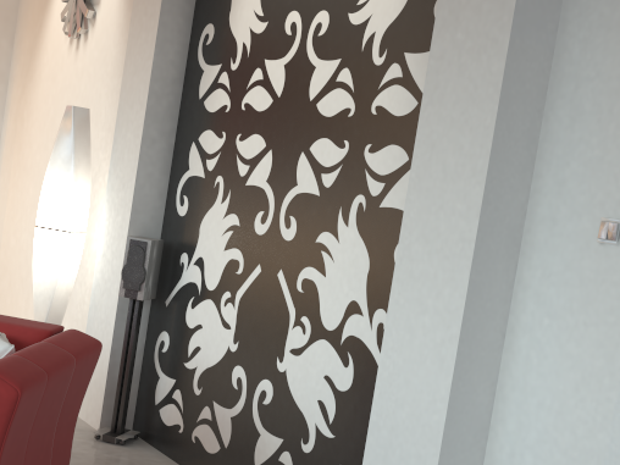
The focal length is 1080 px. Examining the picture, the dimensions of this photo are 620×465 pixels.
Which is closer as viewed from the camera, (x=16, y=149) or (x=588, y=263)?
(x=588, y=263)

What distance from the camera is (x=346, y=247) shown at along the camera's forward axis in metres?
4.51

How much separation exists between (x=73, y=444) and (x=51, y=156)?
1.73 m

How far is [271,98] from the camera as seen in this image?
16.9ft

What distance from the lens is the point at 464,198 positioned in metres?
3.62

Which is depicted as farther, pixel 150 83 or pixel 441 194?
pixel 150 83

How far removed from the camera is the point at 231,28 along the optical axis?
5.58 meters

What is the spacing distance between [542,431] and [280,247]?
180cm

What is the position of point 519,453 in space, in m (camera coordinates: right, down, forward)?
(0.68, 0.72, 3.55)

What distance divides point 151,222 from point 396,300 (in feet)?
8.02

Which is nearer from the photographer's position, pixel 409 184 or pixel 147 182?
pixel 409 184

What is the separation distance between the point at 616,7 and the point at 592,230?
694 millimetres

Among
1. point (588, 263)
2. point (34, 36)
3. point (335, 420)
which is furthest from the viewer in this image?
point (34, 36)

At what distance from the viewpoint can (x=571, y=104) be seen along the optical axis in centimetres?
354

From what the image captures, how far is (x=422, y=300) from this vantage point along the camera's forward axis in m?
3.73

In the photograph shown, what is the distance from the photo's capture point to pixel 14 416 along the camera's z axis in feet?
12.6

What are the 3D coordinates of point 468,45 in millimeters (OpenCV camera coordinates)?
(530, -628, 3695)

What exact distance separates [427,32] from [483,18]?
58 cm

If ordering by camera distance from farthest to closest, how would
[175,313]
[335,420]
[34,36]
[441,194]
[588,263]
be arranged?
[34,36], [175,313], [335,420], [441,194], [588,263]

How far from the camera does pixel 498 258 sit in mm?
3610

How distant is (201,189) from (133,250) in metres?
0.49

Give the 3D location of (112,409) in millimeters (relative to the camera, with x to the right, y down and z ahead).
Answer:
(-1101, 988, 5972)

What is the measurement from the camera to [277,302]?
4.90m
